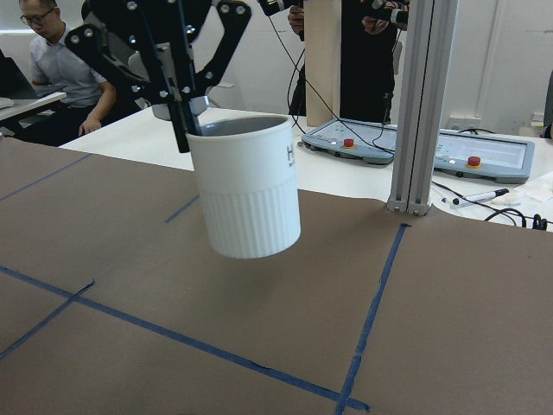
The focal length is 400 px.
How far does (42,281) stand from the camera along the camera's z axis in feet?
2.005

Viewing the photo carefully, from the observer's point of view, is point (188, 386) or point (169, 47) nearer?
point (169, 47)

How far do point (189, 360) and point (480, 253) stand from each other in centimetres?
44.3

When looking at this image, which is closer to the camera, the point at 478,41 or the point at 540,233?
the point at 540,233

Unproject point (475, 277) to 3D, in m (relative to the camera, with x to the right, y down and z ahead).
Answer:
(0.276, 0.100, 0.556)

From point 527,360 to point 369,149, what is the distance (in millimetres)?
753

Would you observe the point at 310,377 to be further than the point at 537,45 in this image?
No

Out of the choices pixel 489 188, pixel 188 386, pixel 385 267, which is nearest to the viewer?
pixel 188 386

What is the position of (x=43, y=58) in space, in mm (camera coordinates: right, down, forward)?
(-1256, -793, 2138)

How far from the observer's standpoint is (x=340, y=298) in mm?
539

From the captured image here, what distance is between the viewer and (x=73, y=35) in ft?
1.009

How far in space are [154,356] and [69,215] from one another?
426mm

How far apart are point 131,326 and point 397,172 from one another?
0.463m

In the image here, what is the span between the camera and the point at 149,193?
2.725ft

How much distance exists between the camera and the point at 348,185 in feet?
3.319

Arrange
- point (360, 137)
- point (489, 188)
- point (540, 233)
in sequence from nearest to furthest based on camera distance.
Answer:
point (540, 233) < point (489, 188) < point (360, 137)

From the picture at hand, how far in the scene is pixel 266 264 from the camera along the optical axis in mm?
610

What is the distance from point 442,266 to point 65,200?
73.4 cm

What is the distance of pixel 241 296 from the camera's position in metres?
0.556

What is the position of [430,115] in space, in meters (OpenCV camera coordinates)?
(0.227, -0.135, 0.593)

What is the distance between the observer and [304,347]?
1.556ft

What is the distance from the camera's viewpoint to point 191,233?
69.6 cm

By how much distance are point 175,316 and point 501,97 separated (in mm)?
2344
